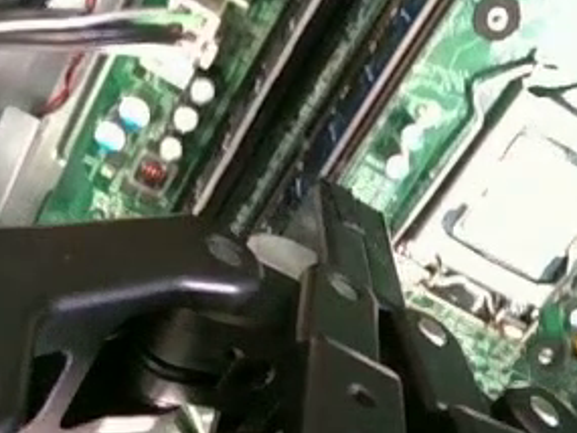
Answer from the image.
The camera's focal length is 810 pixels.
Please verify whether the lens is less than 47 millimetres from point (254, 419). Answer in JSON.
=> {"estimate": false}
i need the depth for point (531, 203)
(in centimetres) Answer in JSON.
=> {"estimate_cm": 22.4}
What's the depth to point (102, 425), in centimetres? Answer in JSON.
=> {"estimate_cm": 11.0}
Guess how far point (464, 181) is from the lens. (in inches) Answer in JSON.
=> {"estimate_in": 8.7}
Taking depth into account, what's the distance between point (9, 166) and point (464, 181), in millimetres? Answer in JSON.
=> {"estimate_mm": 129}
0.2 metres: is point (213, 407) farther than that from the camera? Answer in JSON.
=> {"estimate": false}
